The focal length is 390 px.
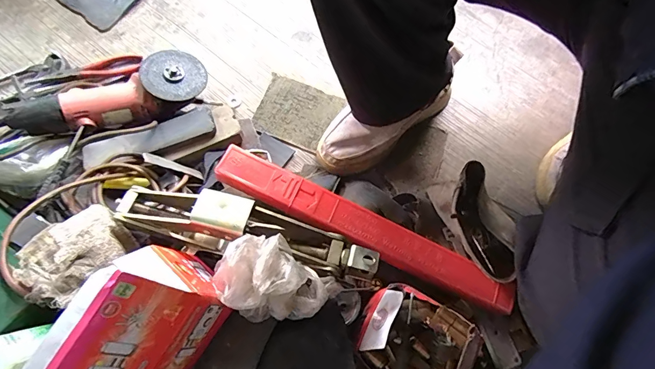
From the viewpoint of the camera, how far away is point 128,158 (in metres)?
0.543

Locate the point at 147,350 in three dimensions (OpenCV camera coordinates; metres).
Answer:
(-0.160, 0.147, 0.343)

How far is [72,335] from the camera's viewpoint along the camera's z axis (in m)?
0.296

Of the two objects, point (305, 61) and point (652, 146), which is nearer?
point (652, 146)

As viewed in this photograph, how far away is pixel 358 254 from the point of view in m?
0.434

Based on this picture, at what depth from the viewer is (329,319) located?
0.461 metres

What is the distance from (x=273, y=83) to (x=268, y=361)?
1.442 ft

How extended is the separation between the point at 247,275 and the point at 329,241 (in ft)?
0.333

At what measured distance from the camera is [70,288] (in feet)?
1.332

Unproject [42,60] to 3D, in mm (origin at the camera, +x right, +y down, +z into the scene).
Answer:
(-461, -200, 624)

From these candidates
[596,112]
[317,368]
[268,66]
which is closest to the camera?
[596,112]

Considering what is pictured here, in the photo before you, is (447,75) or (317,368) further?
(447,75)

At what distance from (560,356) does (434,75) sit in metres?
0.368

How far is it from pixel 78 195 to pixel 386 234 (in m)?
0.396

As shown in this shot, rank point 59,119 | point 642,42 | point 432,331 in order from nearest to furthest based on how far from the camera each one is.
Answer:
point 642,42 < point 432,331 < point 59,119

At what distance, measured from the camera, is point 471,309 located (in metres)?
0.530

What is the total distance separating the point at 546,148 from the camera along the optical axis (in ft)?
2.040

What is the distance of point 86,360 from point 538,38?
797 millimetres

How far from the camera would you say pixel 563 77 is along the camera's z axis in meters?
0.658

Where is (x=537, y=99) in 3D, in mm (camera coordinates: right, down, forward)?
(355, -143, 653)

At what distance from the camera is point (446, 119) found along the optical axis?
646mm

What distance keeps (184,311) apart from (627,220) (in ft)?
1.218
